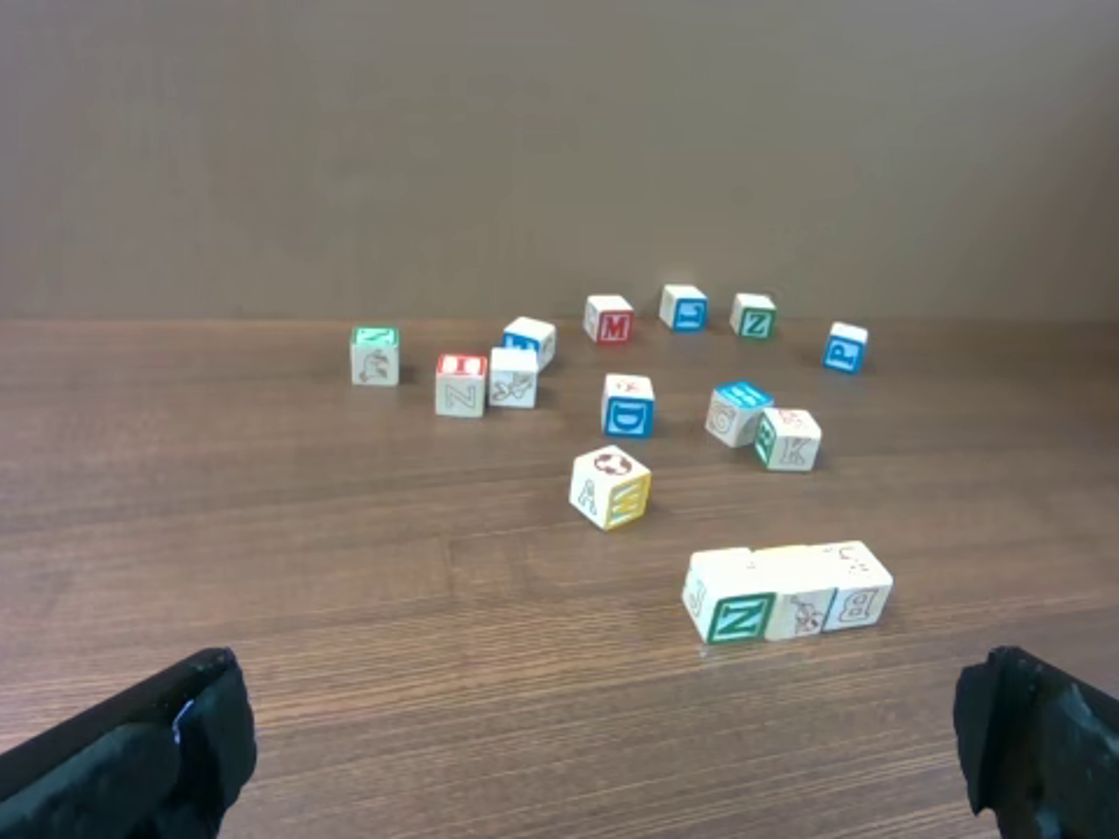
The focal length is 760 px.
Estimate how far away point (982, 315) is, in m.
0.796
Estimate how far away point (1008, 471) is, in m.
0.518
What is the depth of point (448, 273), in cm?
60.4
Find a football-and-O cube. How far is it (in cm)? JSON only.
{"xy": [737, 404], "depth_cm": 48.8}
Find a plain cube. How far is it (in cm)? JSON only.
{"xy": [628, 404], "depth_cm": 48.2}
